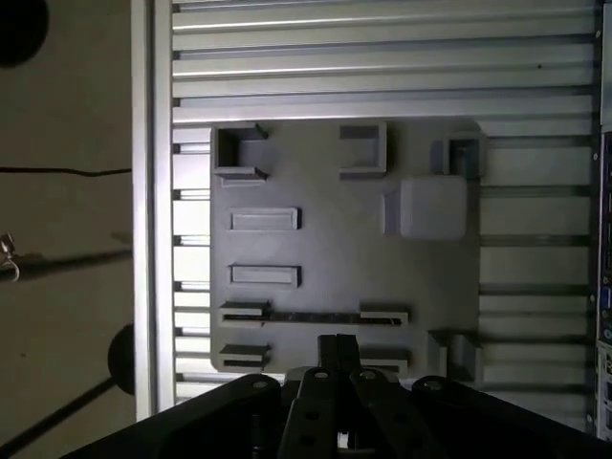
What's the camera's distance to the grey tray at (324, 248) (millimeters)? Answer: 307 mm
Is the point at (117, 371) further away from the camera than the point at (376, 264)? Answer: yes
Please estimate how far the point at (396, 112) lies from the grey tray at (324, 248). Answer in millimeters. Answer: 124 mm
